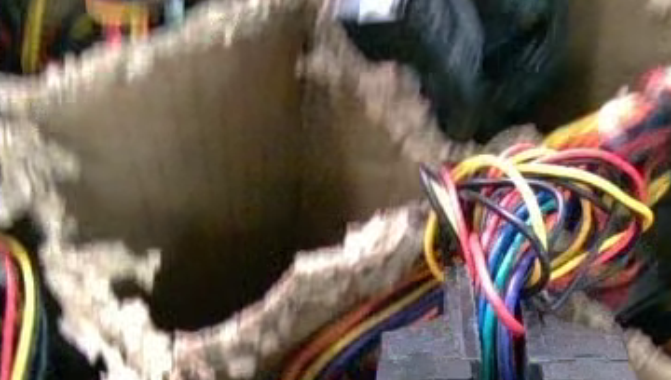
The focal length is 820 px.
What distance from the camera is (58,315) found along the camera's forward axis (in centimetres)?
19.3

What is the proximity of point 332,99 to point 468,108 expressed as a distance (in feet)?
0.157

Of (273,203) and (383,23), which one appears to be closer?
(383,23)

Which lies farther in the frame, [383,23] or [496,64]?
[496,64]

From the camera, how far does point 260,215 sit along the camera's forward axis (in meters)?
0.291

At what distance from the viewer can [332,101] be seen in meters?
0.238

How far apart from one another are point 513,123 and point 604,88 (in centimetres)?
3.5

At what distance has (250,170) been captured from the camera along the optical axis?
0.270 m

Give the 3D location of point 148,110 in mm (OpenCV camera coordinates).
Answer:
(-48, -20, 226)

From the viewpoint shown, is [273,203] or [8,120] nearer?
[8,120]

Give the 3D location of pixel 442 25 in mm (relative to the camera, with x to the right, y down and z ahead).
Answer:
(26, -38, 195)

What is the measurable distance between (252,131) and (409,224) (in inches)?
2.87

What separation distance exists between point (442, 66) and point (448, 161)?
0.087 ft

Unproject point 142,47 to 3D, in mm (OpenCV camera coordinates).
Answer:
(-47, -35, 216)

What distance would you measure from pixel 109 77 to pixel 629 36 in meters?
0.159

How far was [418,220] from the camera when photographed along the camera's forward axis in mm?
203

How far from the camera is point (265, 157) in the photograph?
269 mm

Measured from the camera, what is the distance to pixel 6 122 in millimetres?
205

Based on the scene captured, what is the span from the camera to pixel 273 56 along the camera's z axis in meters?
0.236

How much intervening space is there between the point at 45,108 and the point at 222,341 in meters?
0.073

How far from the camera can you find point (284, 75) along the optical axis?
0.243 m
